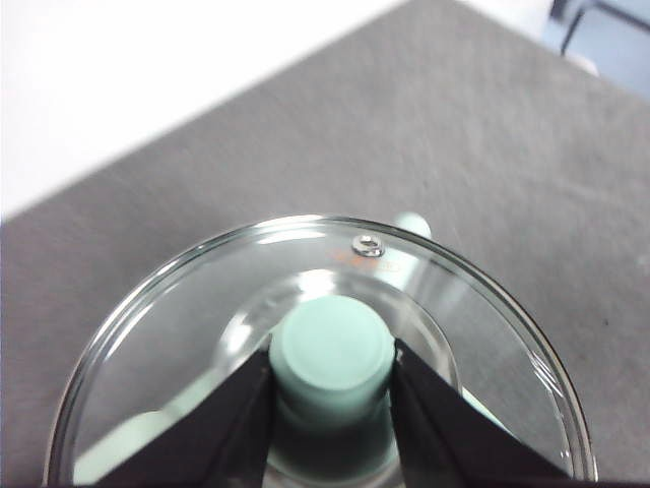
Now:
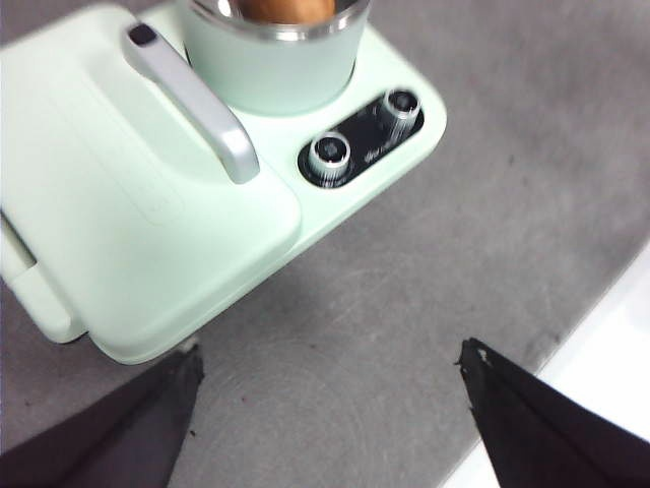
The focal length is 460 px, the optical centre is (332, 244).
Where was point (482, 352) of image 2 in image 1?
on the gripper
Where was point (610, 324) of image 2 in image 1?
out of view
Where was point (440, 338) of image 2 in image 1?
out of view
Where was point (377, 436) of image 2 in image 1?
out of view
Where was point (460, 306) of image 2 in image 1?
out of view
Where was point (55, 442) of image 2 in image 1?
on the gripper
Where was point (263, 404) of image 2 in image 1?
out of view
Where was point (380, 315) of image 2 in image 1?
out of view
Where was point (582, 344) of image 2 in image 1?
out of view
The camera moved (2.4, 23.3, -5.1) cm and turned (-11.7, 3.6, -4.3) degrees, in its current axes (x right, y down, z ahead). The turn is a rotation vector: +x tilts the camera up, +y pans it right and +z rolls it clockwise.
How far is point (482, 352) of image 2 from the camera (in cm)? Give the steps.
In image 1: it moves with the camera, so can't triangulate
Depth by eye ≈ 11.0 cm
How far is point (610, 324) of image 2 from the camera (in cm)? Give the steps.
In image 1: out of view, so can't triangulate
Depth by eye ≈ 42.9 cm
